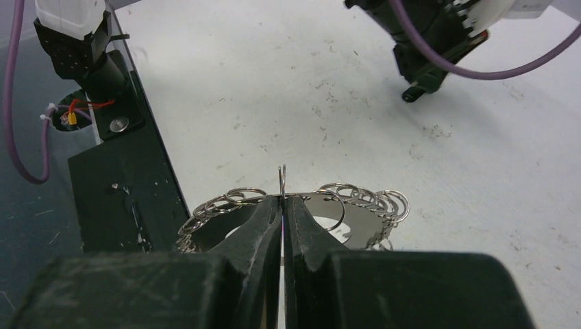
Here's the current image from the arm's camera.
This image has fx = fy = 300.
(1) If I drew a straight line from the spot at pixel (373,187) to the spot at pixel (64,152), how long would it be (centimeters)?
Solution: Close to 46.1 cm.
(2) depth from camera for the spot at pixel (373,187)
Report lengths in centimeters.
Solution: The depth is 38.1 cm.
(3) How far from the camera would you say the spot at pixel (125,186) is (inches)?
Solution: It's 16.2 in away.
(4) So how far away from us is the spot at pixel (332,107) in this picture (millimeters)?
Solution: Roughly 451 mm.
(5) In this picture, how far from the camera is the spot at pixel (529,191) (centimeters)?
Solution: Somewhere near 36.1 cm.
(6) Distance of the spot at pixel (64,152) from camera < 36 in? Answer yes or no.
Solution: Yes.
